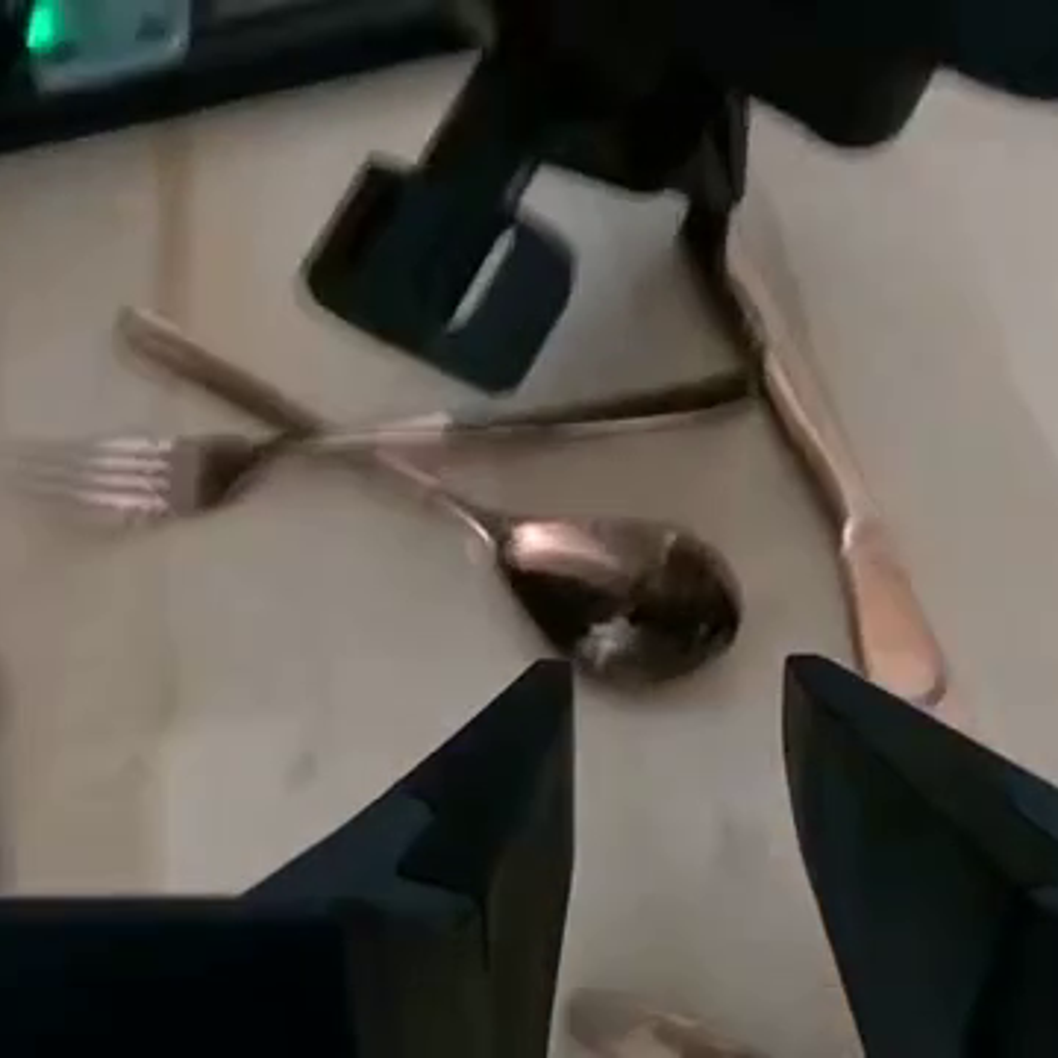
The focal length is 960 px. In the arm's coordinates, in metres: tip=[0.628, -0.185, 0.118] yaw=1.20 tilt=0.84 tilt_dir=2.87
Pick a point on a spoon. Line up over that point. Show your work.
Spoon: pixel (598, 589)
Going straight down, the gripper lands at: (691, 852)
Gap right in the image: about -0.020 m
Gap up in the image: about 0.059 m
Image right, in the arm's axes = (cos(yaw), sin(yaw)) = (cos(1.20), sin(1.20)) = (0.362, 0.932)
Image up, in the arm's axes = (-sin(yaw), cos(yaw)) = (-0.932, 0.362)
Move = gap right * image right + gap up * image up = -0.020 * (0.362, 0.932) + 0.059 * (-0.932, 0.362) = (-0.062, 0.003) m
Target = tip + move = (0.628, -0.185) + (-0.062, 0.003) = (0.566, -0.182) m
Length of the move = sqrt((-0.062)^2 + 0.003^2) = 0.062 m
Lined up before moving (within 0.02 m)? 0.062 >= 0.02, so no
